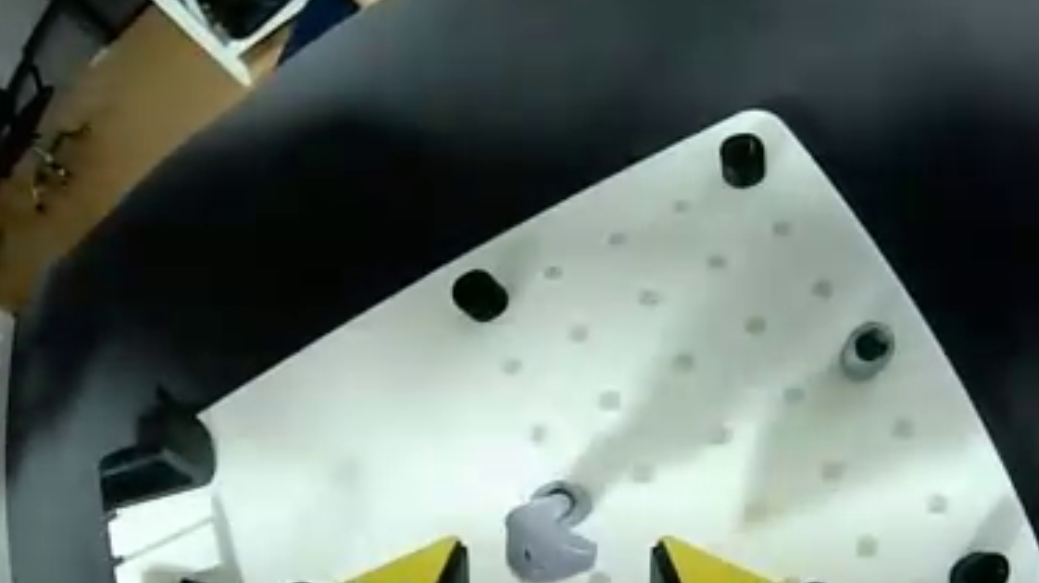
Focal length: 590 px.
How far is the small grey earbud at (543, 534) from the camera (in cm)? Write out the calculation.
Real size ≈ 1.4 cm
Opposite edges: (506, 534), (579, 534)
Apparent size = 579 - 506 = 73 px
Distance = focal length × real size / apparent size = 590 × 1.4 / 73 = 11.3 cm
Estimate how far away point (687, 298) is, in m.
0.149
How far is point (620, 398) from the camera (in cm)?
14.5
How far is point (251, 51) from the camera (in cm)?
161.0
